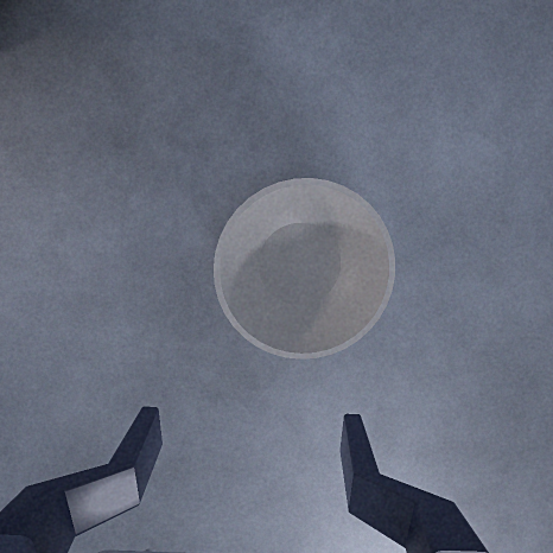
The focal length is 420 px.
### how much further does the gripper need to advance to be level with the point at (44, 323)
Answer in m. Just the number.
0.081

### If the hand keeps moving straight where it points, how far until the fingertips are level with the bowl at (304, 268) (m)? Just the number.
0.096

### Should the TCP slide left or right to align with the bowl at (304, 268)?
right

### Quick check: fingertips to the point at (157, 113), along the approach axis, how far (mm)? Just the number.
111

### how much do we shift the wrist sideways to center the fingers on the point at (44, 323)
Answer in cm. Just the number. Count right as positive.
-11.8

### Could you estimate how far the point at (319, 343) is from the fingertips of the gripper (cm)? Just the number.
7.6

